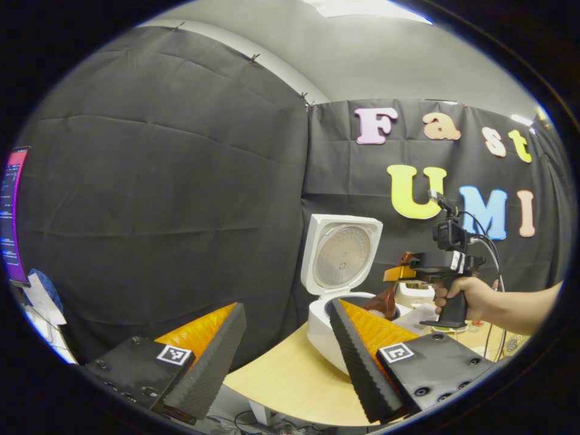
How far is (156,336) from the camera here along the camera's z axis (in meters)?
0.46

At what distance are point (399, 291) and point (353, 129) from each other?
1.10 m

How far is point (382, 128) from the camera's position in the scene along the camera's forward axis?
1001 mm

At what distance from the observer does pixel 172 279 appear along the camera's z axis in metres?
0.56

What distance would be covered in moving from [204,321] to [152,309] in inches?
24.97

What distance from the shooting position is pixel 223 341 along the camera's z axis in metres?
0.09

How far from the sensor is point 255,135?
0.87m

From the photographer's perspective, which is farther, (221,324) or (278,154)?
(278,154)

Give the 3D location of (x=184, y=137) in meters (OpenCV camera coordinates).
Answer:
(-0.378, -0.329, 0.565)

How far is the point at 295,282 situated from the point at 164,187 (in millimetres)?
932

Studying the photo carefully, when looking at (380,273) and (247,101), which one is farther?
(380,273)

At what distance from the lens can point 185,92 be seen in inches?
20.18

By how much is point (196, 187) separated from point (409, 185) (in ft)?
3.33

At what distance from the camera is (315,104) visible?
130.5cm

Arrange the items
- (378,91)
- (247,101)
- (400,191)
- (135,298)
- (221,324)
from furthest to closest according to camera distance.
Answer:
(378,91)
(400,191)
(247,101)
(135,298)
(221,324)

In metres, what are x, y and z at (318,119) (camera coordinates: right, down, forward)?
(0.216, -0.829, 1.263)

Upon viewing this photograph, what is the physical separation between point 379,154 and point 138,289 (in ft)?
4.44

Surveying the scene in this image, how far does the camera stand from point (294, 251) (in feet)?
3.78

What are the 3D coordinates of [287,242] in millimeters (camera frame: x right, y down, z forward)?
(-12, 165, 1106)

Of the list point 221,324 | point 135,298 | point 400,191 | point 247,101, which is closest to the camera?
point 221,324

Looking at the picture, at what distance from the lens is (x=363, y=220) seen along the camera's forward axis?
512 millimetres

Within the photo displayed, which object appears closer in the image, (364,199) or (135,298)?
(135,298)

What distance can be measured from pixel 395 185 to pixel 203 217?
3.126 feet
